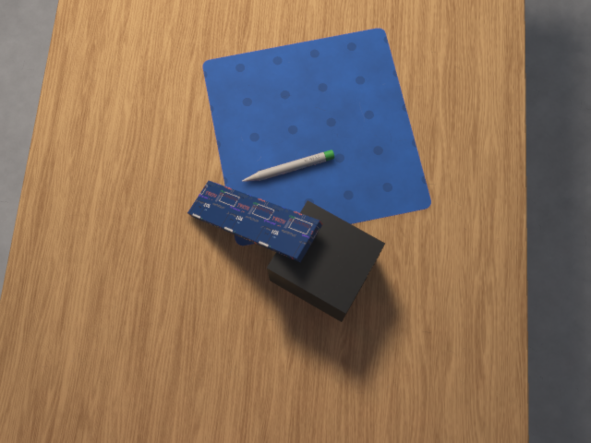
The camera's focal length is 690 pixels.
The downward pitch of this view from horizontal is 75°.
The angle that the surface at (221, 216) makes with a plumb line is 58°.
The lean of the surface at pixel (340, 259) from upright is 90°.
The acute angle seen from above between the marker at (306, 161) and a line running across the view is 17°.
